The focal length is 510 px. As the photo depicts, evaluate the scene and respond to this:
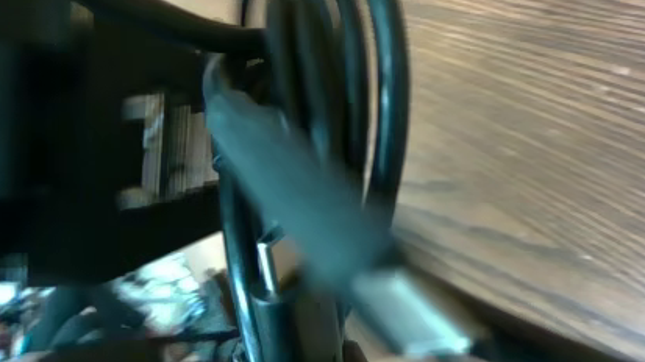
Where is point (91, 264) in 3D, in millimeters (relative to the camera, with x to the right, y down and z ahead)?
(-50, 18, 109)

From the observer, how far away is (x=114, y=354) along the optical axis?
325 mm

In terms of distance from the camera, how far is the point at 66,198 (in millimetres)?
104

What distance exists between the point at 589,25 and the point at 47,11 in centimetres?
22.5

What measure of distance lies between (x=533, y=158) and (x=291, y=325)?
20.4cm

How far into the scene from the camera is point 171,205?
12.3 cm

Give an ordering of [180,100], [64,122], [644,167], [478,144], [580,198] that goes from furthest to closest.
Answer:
[478,144] → [580,198] → [644,167] → [180,100] → [64,122]

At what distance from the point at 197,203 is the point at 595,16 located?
201mm

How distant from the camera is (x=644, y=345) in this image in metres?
0.194

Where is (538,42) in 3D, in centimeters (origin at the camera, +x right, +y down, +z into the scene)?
(10.7, -6.9, 25.2)

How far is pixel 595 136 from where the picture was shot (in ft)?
0.724

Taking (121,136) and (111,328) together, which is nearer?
(121,136)

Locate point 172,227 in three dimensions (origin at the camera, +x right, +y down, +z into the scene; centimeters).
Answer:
(-3.7, 1.1, 12.3)

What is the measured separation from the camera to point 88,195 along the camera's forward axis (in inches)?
4.21

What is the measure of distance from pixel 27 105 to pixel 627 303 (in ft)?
0.707

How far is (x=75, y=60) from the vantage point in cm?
10.0

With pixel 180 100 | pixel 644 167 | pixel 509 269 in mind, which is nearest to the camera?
pixel 180 100

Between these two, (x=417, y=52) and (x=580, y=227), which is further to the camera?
(x=417, y=52)

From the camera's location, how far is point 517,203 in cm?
24.9

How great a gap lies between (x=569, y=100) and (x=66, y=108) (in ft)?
0.697

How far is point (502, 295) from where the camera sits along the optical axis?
0.249m

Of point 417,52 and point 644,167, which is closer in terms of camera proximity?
point 644,167

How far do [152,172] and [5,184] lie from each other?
37 millimetres
